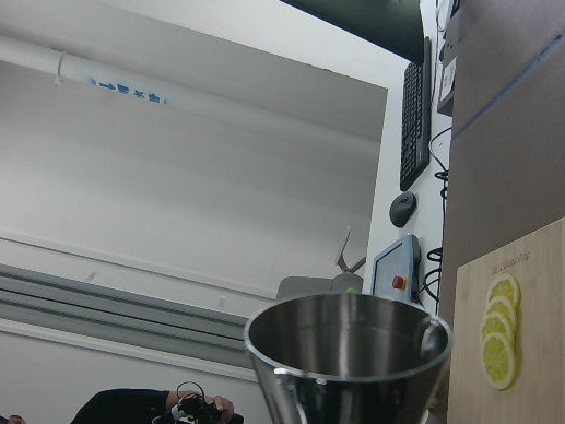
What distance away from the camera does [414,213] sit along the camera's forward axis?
3.892 ft

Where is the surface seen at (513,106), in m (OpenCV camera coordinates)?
(0.305, -0.140, 0.665)

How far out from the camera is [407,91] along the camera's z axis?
1452mm

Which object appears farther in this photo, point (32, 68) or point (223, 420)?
point (32, 68)

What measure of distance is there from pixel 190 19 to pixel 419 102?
1.438 m

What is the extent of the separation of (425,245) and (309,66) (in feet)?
5.083

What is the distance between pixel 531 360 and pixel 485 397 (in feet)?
0.272

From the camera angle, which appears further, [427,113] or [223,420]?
[223,420]

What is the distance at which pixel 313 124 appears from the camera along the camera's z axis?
2695mm

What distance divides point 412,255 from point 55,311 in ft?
2.355

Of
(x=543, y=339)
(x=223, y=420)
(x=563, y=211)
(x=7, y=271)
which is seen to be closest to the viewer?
(x=543, y=339)

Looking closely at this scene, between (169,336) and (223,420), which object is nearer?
(169,336)

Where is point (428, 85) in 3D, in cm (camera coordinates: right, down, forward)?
(37.7, -32.4, 130.3)

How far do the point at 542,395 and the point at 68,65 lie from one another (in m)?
2.642

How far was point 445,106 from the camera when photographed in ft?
3.322

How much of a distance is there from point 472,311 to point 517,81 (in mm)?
315

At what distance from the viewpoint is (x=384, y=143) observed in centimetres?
161.5

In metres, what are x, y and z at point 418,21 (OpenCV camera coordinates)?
(0.286, -0.402, 1.075)

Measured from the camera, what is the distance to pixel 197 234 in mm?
2715

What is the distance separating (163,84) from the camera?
2609 millimetres

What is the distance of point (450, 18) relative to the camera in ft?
3.600

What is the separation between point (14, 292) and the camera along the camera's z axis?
60.8cm

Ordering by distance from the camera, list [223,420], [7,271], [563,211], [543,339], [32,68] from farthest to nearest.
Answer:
[32,68]
[223,420]
[7,271]
[563,211]
[543,339]
